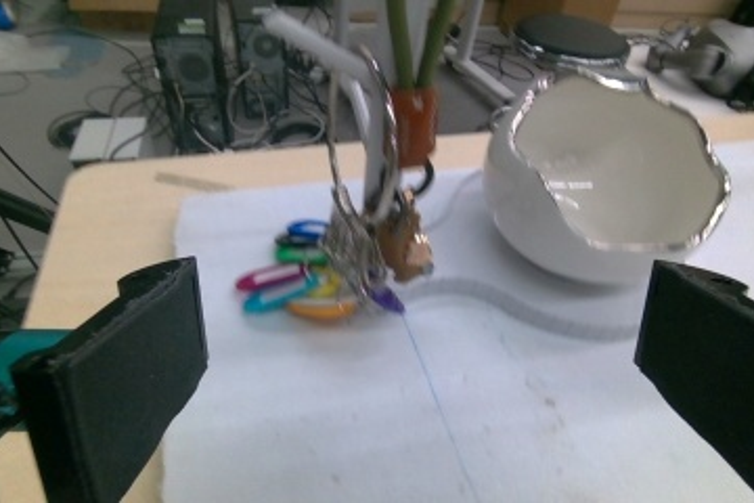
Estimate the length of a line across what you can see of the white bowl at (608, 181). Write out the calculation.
True size ≈ 13.3 cm
Edge pixels: (525, 254), (673, 106)
Size in the image = √((673 - 525)² + (254 - 106)²) = 209 px
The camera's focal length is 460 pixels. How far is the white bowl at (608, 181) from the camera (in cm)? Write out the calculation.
Distance = focal length · true size / size in the image = 460 · 13.3 / 209 = 29.3 cm
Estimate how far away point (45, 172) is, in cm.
134.1
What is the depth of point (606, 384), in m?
0.259
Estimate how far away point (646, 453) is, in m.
0.233
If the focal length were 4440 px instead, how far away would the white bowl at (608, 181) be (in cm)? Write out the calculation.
Distance = focal length · true size / size in the image = 4440 · 13.3 / 209 = 282.5 cm
